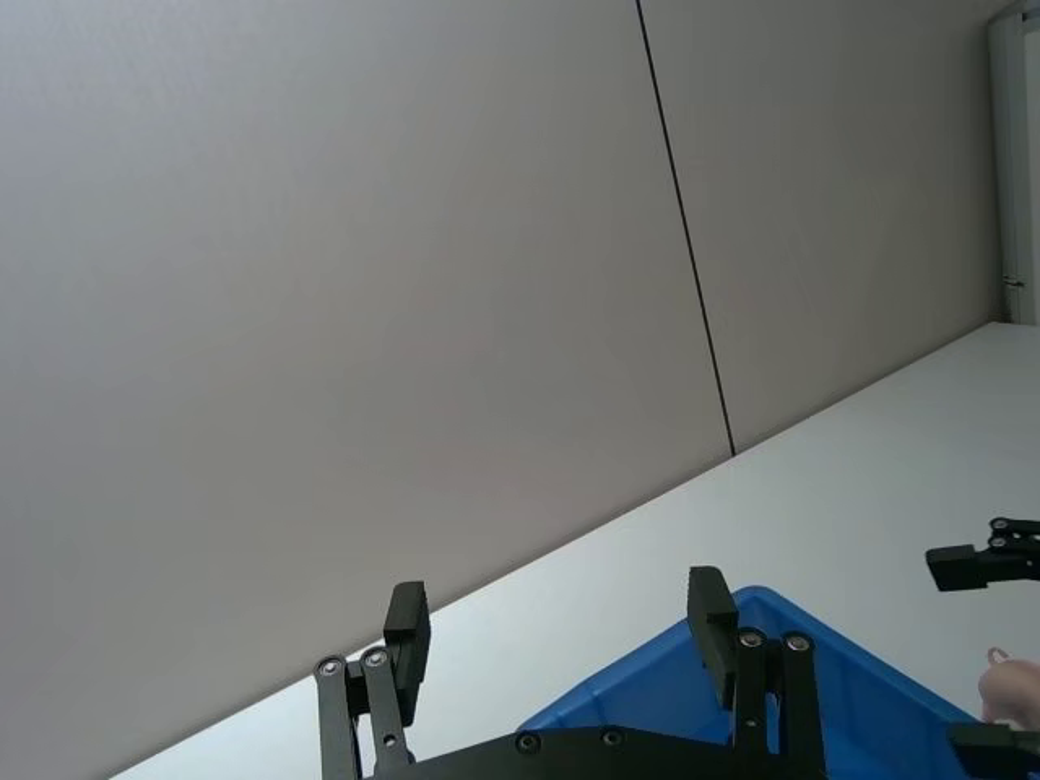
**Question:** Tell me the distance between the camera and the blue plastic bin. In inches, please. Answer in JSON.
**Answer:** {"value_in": 13}

